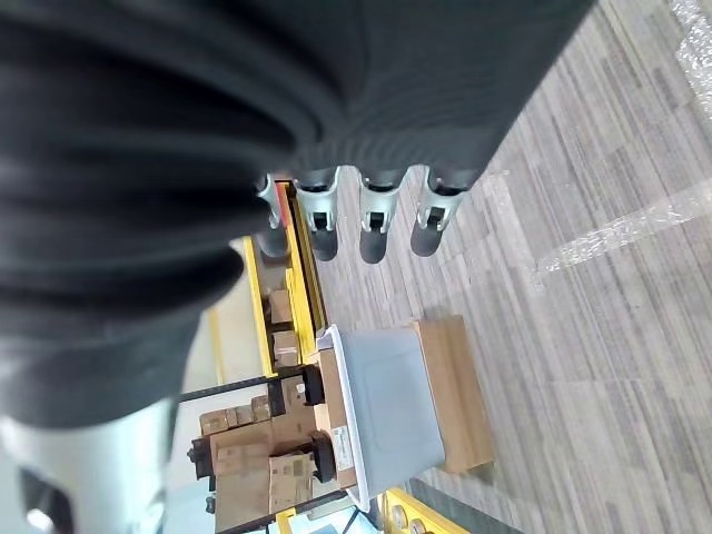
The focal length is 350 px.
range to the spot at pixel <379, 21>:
5.6 cm
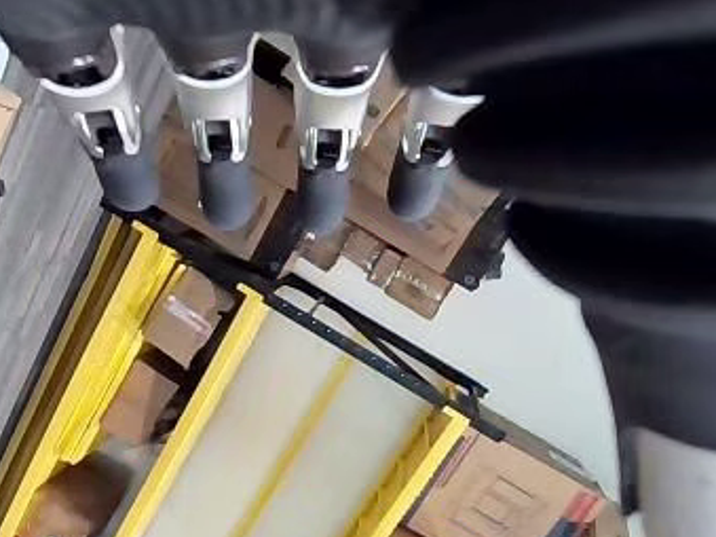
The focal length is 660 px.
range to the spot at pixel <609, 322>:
8.4 cm
